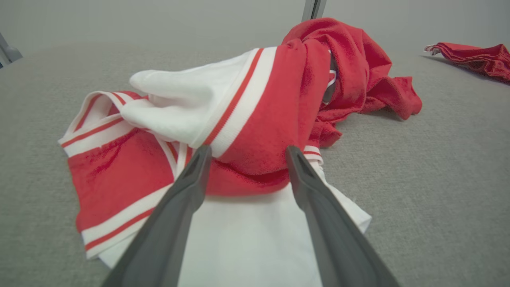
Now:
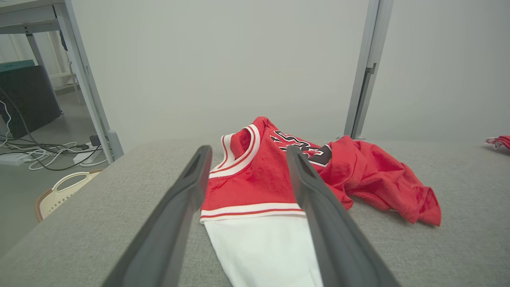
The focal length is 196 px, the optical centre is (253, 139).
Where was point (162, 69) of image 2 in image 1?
out of view
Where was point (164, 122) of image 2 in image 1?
[78, 33]
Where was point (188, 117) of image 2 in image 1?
[109, 26]
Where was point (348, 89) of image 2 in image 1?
out of view
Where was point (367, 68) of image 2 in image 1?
out of view
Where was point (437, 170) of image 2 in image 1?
hidden
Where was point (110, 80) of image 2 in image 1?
out of view
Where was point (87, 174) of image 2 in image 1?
out of view
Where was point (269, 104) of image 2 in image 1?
[212, 9]
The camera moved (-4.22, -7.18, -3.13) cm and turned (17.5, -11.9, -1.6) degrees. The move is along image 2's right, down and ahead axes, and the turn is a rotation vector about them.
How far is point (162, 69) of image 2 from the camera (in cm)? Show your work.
In image 1: out of view, so can't triangulate
Estimated depth ≈ 69.5 cm
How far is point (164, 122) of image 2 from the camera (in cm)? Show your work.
In image 1: (78, 33)
Lens distortion: too large to triangulate
Estimated depth ≈ 79.5 cm
